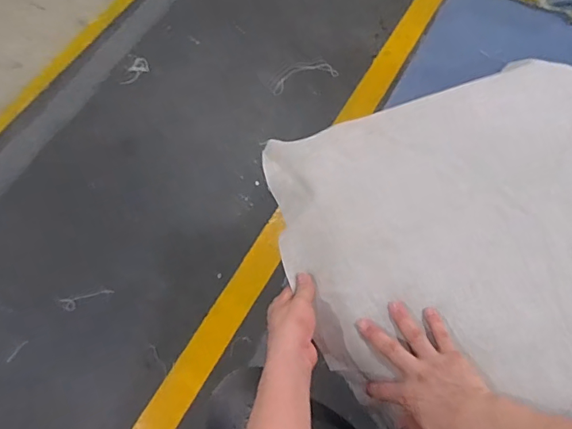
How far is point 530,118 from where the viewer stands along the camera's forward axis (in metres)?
0.649

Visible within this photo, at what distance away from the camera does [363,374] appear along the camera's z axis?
0.582 meters

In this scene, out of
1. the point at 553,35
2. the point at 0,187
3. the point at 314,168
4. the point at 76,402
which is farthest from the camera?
the point at 0,187

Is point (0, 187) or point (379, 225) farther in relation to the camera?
point (0, 187)

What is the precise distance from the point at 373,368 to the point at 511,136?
15.14 inches

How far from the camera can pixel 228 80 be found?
192.5cm

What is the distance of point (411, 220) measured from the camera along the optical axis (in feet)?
2.009

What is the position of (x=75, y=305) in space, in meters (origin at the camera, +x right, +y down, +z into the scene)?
(-0.678, 0.298, 1.560)

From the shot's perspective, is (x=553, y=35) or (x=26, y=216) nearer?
(x=553, y=35)

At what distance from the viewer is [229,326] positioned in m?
1.433

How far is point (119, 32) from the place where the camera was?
2078mm

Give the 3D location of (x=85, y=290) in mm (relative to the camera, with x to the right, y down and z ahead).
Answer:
(-654, 253, 1582)

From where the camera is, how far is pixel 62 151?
1.770 metres

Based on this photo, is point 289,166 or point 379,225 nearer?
point 379,225

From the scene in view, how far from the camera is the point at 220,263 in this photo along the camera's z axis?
1.754 m

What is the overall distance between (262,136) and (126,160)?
1.699 feet

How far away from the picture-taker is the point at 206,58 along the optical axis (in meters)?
1.985

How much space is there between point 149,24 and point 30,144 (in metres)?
0.726

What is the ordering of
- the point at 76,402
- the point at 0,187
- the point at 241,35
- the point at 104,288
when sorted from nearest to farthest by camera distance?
the point at 76,402 → the point at 104,288 → the point at 0,187 → the point at 241,35

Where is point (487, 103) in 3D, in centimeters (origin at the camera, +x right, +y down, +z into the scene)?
(30.6, -16.7, 66.9)

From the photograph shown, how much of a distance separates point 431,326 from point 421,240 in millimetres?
115

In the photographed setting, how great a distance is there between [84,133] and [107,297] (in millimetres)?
656

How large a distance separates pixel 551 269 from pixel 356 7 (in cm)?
172.7
